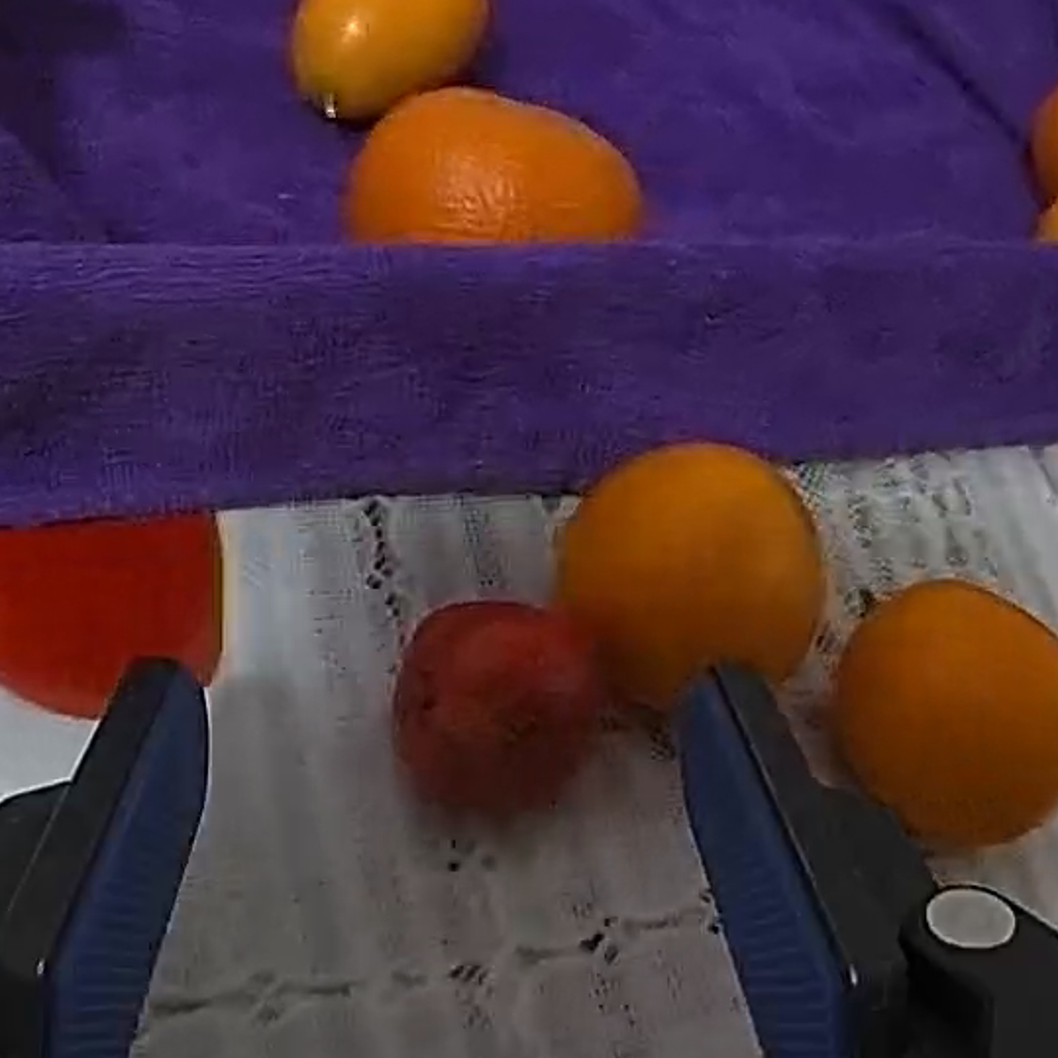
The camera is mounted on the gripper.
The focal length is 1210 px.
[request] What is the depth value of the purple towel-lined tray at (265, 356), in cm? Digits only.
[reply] 14.2
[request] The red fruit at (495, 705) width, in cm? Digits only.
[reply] 2.5
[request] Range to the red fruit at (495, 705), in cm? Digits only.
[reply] 12.7
